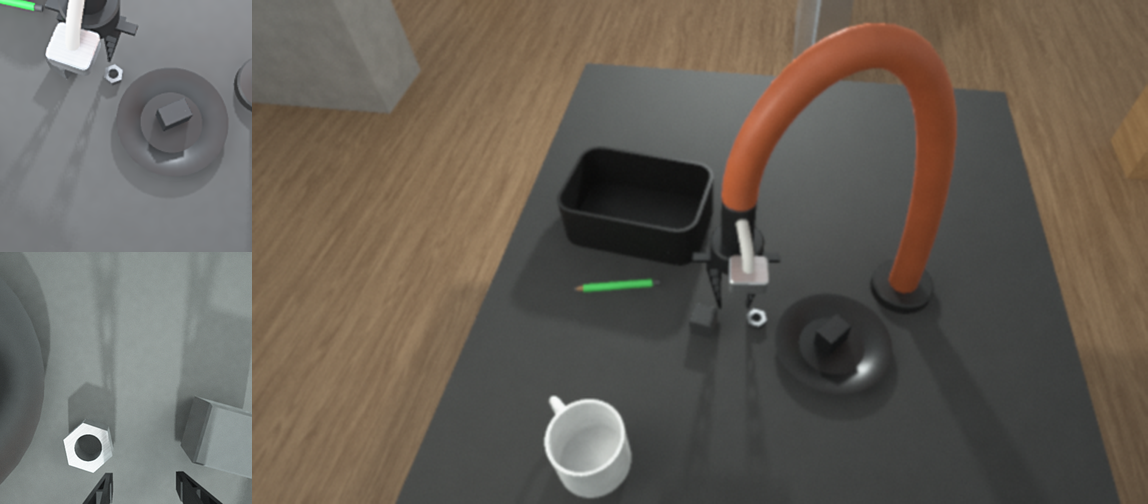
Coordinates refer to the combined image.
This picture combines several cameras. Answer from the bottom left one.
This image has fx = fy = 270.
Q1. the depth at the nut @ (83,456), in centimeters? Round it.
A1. ~16cm

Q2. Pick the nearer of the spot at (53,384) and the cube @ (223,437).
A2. the cube @ (223,437)

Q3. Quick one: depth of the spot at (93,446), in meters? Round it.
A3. ~0.17m

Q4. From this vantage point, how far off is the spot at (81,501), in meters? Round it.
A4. ~0.17m

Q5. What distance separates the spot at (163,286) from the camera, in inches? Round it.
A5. ~6in

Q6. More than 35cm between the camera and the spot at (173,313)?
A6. nope

